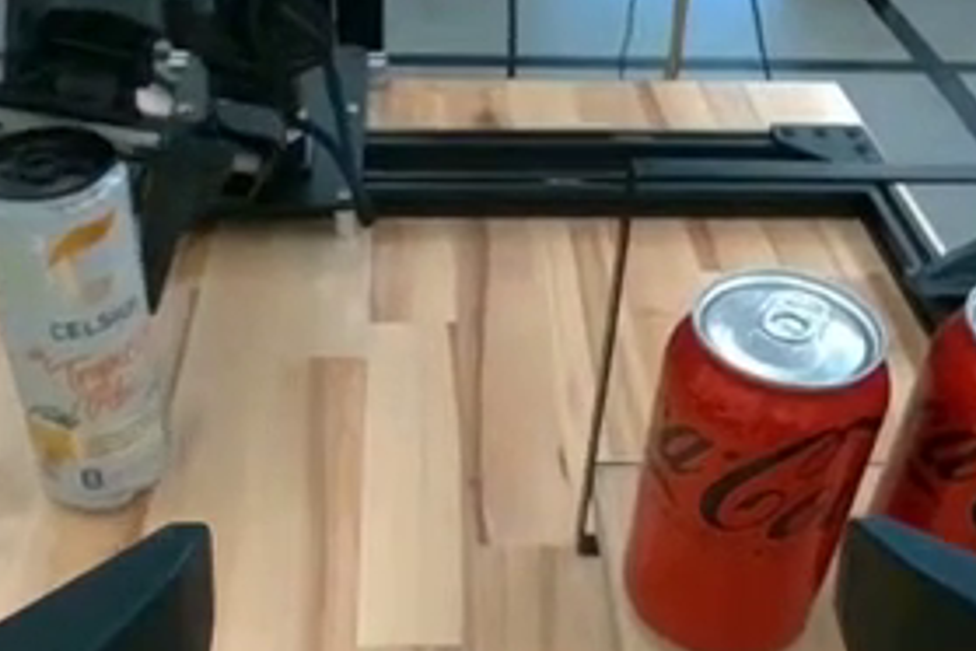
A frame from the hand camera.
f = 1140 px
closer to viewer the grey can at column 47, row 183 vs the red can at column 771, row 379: The red can
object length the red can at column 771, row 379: 13cm
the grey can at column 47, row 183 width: 6cm
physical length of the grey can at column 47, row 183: 16cm
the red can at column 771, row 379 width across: 6cm
